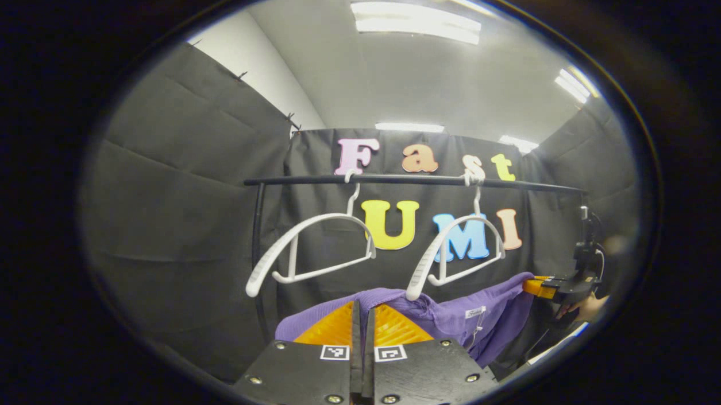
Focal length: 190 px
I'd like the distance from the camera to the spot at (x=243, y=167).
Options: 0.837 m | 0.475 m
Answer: 0.837 m
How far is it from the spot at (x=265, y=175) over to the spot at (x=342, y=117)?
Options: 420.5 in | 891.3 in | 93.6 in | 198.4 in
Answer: 93.6 in
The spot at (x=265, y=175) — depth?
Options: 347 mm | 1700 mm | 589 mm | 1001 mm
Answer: 1001 mm
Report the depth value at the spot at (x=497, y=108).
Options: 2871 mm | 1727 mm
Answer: 1727 mm
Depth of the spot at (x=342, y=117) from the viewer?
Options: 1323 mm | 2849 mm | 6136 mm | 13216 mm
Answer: 2849 mm
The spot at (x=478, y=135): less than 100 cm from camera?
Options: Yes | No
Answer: No
